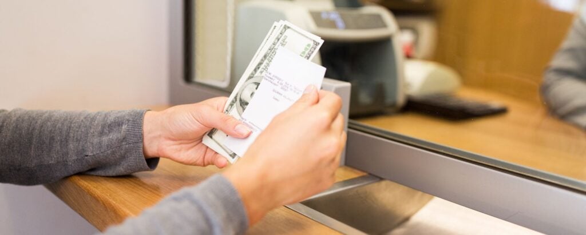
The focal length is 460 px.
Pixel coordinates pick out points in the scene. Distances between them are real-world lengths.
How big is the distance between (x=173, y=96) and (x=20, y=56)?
36 cm

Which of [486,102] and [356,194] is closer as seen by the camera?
[356,194]

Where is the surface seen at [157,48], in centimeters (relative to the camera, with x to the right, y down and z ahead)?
(-34, -17, 114)

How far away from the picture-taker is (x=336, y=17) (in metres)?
1.04

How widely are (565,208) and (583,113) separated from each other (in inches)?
25.4

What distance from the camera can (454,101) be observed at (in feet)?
4.04

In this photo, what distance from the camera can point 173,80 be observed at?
3.80 ft

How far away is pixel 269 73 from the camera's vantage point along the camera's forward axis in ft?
1.94

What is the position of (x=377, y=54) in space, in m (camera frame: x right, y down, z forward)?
(0.21, -0.15, 1.13)

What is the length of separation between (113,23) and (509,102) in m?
1.13

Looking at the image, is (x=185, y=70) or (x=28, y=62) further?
(x=185, y=70)

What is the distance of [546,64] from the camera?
4.38ft

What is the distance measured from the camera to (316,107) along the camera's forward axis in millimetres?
476

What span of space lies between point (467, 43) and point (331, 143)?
1.37m

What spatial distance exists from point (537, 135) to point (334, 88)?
2.15 feet

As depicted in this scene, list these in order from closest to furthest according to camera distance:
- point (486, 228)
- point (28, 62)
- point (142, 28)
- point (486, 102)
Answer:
point (486, 228), point (28, 62), point (142, 28), point (486, 102)

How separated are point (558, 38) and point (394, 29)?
0.58 metres

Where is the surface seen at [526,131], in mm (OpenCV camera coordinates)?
(578, 35, 1140)

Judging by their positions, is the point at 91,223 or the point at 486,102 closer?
the point at 91,223

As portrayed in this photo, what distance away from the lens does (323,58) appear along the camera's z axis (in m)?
1.01

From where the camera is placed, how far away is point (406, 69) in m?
1.28

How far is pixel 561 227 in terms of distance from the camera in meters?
0.58

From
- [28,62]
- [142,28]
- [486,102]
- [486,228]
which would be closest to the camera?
[486,228]
